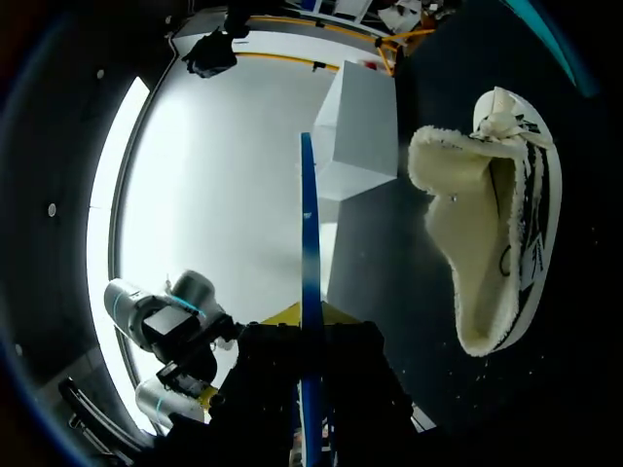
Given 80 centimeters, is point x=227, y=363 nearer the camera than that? No
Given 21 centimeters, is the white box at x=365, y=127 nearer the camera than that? No
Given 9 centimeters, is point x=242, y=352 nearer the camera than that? Yes
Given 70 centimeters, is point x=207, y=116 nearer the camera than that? No
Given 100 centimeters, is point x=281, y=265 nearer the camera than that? No
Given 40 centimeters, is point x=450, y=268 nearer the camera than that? Yes
